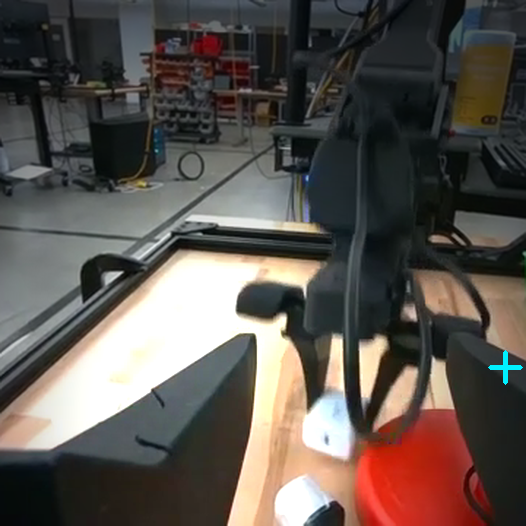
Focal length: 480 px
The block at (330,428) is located 25.1 cm from the end effector's fingertips.
